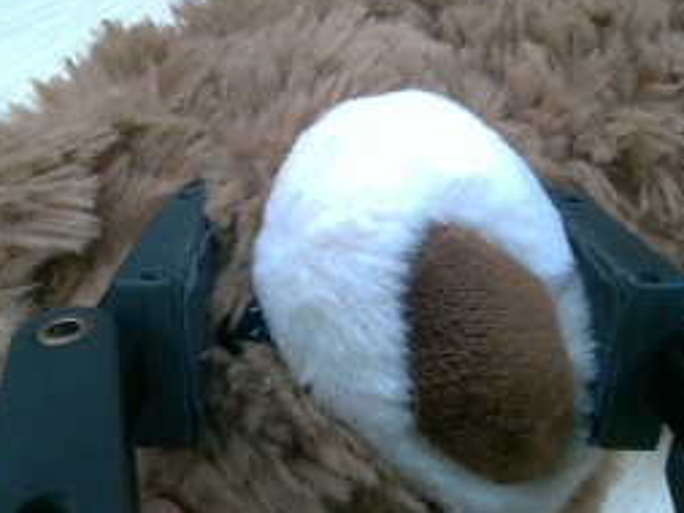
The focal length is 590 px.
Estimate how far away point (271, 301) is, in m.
0.089
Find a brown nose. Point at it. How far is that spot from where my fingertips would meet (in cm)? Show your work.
Where the fingertips would meet: pixel (374, 238), depth ≈ 11.4 cm
Brown nose: pixel (493, 382), depth ≈ 7.6 cm
Ahead = object depth − fingertip depth = 7.6 − 11.4 = -3.8 cm
Right of the fingertips ≈ 1.2 cm
Down from the fingertips ≈ 1.6 cm
Distance = √(ahead² + right² + down²) = √((-3.8)² + 1.2² + 1.6²) = 4.3 cm
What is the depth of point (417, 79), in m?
0.136
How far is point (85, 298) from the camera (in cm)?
11.2
